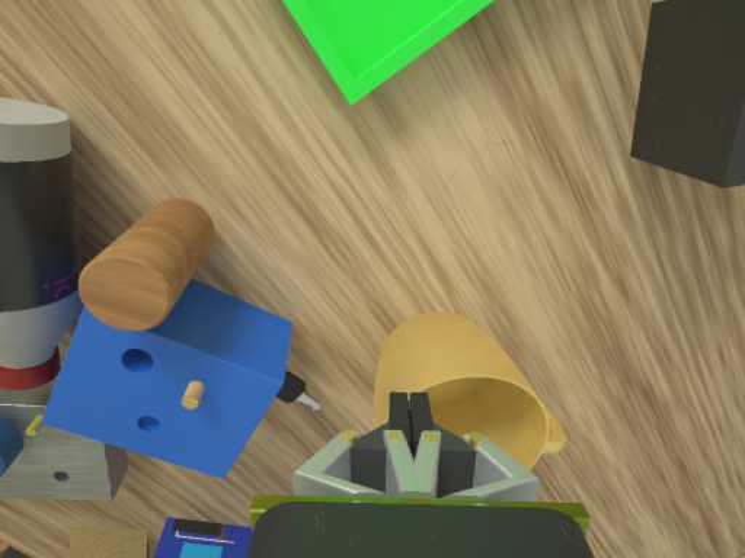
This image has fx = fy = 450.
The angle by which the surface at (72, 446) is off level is 0 deg.
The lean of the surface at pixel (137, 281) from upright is 90 deg.
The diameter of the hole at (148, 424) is 1.1 centimeters.
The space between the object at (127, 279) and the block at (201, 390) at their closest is 1.0 centimeters.
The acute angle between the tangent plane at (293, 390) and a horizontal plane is 1 deg.
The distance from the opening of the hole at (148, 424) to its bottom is 0.5 centimeters.
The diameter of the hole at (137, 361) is 1.5 centimeters.
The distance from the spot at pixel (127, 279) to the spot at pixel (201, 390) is 7.3 centimeters.
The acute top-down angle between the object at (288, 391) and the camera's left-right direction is 44 deg.
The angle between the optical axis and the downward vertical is 27 deg.
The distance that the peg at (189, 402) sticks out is 1.2 centimeters.
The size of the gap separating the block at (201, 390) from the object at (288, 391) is 0.8 centimeters.
